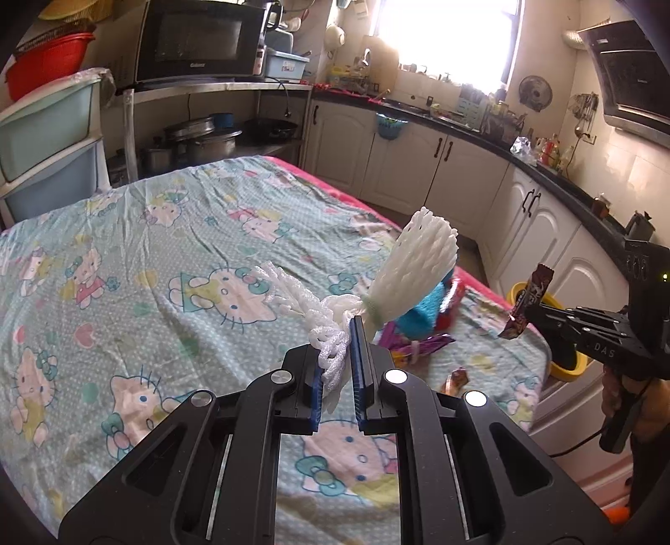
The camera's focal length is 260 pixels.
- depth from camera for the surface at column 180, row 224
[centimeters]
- The camera is 35.5 cm from the surface at column 180, row 224.
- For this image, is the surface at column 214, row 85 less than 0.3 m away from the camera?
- No.
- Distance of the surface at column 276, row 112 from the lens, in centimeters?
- That's 142.9 cm.
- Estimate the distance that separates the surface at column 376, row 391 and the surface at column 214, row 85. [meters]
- They're about 0.932 m apart.
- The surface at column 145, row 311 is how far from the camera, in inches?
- Depth: 8.9 in.
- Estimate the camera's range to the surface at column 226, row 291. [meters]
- I'd estimate 0.278 m.
